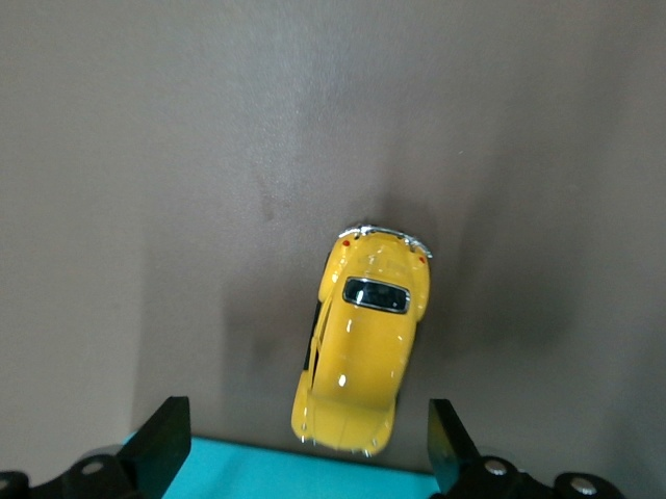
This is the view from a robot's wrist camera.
Prompt: Is the separation between the spot at pixel (7, 276) and the camera under 44 centimetres?
Response: yes

Prompt: Q: distance between the car @ (362, 349) and the spot at pixel (508, 305)? Answer in centimeters.
Response: 7.7

Prompt: Can you tell how far the spot at pixel (508, 305) is from the camera? Answer in centimeters.
Response: 18.2

Prompt: For this image, determine the depth of the car @ (362, 349). Answer in centimeters.
Response: 14.9

Prompt: Please report the distance between the lens and the spot at pixel (532, 101). Answer in centimeters.
Response: 16.1

Prompt: The spot at pixel (172, 97): more than 43 centimetres from the lens or not?
Response: no

Prompt: Work out how far the spot at pixel (148, 153) is from the camera's viewpoint. Answer in centimeters.
Response: 17.6

Prompt: Camera distance of the spot at pixel (544, 358)? Answer in centimeters.
Response: 18.7

